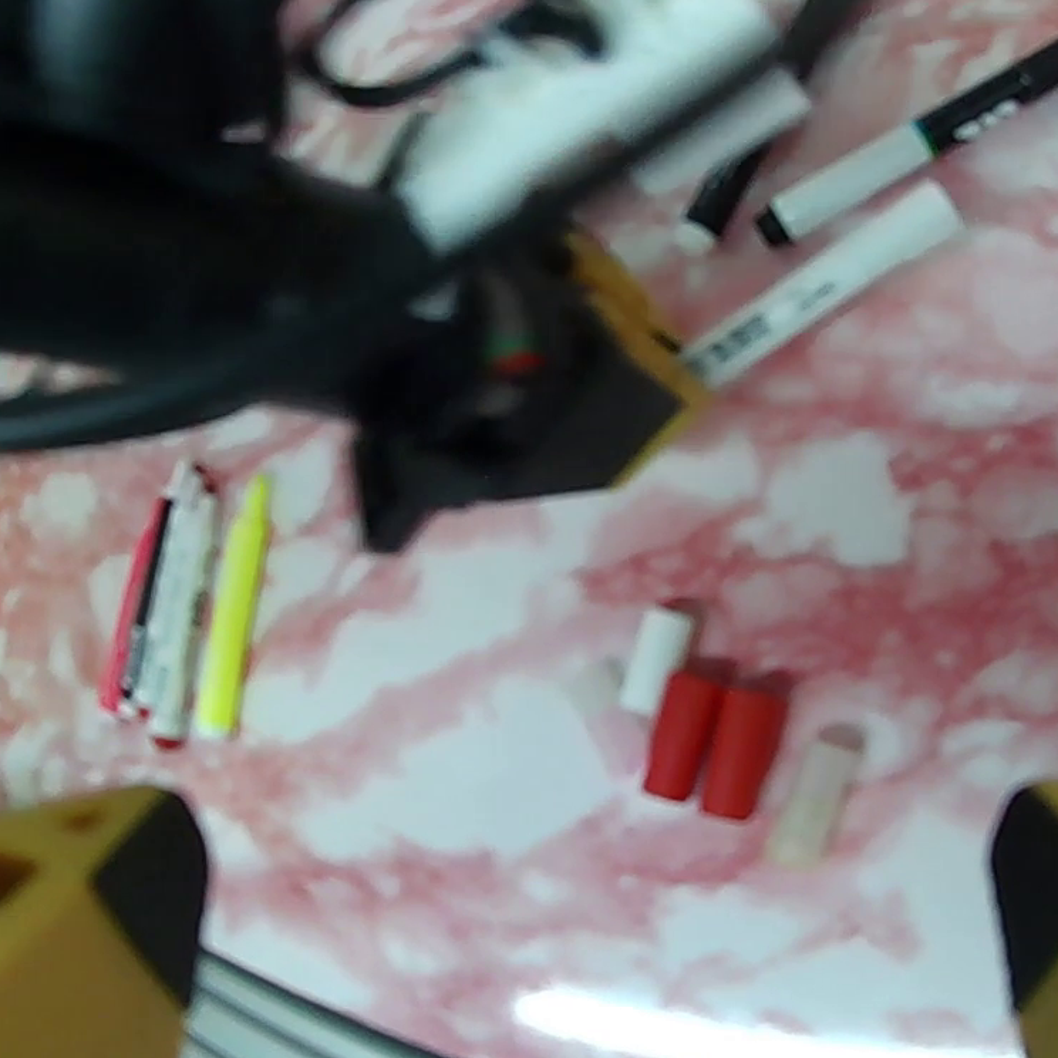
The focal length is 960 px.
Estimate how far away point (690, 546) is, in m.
0.30
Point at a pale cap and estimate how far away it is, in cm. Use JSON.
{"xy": [819, 799], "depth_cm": 23.9}
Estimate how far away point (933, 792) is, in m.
0.23
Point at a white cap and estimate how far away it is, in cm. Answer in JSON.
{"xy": [657, 657], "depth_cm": 27.2}
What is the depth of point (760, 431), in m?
0.30
